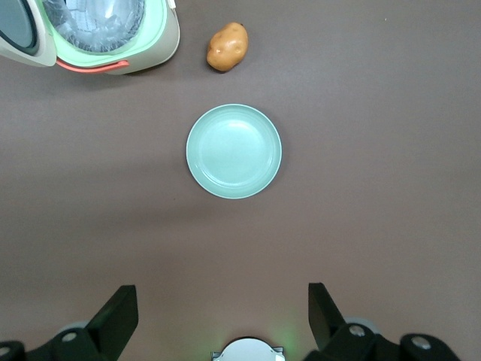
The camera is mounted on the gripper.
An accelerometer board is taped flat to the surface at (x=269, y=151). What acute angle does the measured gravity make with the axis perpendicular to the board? 14 degrees.
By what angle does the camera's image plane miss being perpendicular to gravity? 14 degrees.
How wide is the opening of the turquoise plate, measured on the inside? 184 mm.
